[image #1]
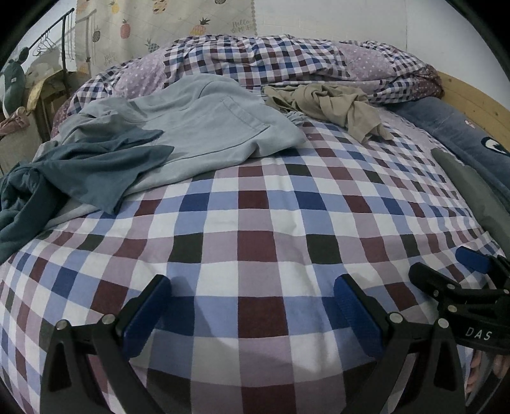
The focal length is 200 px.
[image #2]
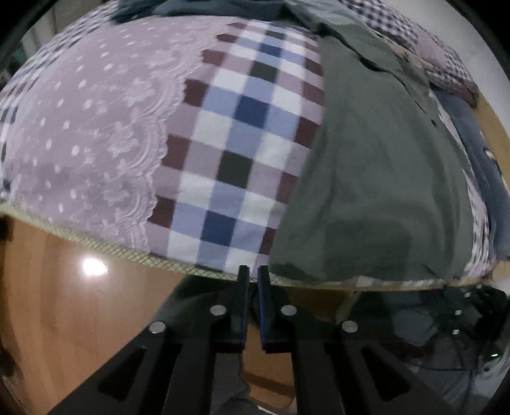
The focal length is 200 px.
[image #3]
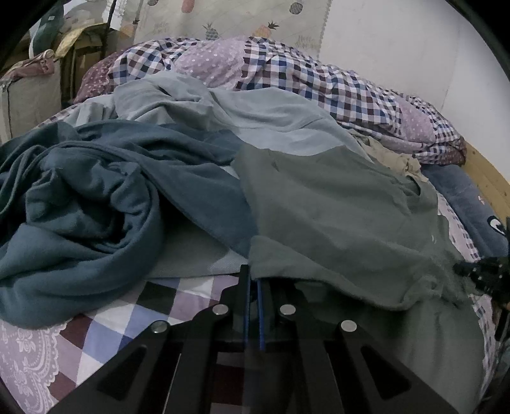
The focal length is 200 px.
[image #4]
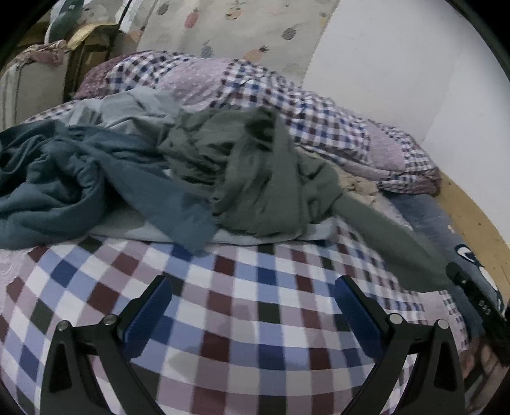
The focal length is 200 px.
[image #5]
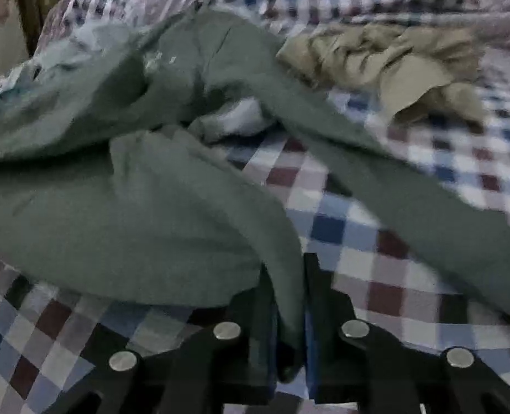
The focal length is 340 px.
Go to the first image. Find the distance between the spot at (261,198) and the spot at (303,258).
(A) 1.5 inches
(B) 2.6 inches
B
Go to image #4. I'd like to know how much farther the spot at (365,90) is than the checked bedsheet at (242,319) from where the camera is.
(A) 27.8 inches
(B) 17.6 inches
A
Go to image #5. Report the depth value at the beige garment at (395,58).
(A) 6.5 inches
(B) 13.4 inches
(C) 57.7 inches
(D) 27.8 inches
B
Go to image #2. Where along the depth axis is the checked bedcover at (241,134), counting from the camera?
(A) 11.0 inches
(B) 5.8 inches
B
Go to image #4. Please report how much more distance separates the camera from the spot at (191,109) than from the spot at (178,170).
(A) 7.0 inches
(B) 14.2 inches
A
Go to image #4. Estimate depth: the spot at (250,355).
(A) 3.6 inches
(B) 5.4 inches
B
